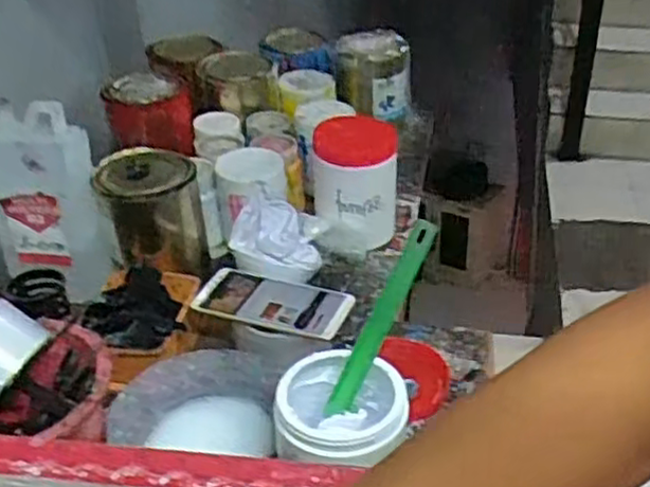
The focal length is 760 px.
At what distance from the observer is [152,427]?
693mm

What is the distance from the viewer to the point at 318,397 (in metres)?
0.63

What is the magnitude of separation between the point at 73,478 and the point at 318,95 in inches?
28.73

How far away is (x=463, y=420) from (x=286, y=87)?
876mm

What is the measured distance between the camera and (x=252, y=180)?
91.8 centimetres

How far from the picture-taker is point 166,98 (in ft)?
3.36

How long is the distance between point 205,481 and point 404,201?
2.105 ft

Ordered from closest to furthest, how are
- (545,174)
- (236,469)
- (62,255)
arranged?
(236,469) → (62,255) → (545,174)

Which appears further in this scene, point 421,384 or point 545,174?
point 545,174

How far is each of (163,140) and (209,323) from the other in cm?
32.9

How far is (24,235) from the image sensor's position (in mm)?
864

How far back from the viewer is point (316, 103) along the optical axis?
41.66 inches

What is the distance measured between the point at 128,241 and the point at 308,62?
1.396 ft

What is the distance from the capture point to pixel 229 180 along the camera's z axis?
0.93 metres

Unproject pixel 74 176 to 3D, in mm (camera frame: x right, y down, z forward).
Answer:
(-254, -67, 835)

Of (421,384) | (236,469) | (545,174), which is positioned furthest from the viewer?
(545,174)

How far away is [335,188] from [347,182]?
0.70 inches

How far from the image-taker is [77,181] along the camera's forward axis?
0.84m

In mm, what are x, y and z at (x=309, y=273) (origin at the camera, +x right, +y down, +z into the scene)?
(-17, 35, 889)

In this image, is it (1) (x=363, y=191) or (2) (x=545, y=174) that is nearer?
(1) (x=363, y=191)

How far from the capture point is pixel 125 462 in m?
0.47

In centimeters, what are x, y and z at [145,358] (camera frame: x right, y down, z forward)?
(-17.1, 11.2, 75.9)

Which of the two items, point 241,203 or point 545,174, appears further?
point 545,174
